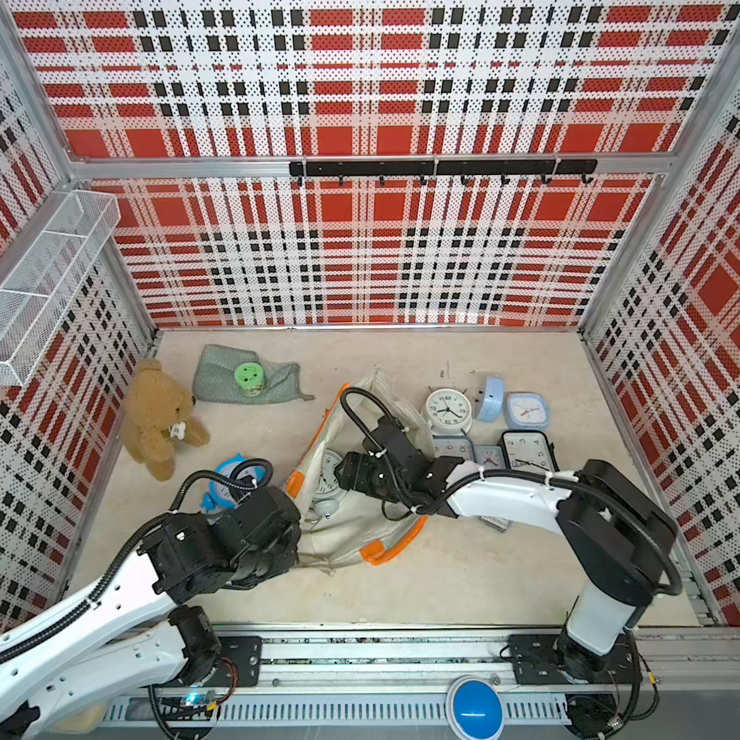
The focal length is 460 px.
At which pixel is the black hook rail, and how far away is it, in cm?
(547, 168), 89.5 cm
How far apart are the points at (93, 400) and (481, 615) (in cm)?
90.1
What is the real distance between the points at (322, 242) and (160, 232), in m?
0.367
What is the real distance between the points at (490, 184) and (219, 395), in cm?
75.8
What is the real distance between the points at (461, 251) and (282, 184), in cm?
44.6
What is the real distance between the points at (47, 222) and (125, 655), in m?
0.710
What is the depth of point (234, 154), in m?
0.907
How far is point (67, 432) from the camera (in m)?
0.927
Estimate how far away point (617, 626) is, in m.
0.561
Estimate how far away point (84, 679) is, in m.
0.524
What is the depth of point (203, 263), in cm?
111.4
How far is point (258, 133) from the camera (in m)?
0.878
